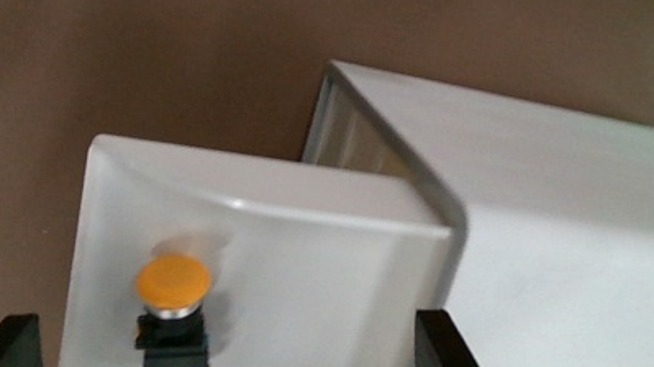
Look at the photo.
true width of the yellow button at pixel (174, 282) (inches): 1.5
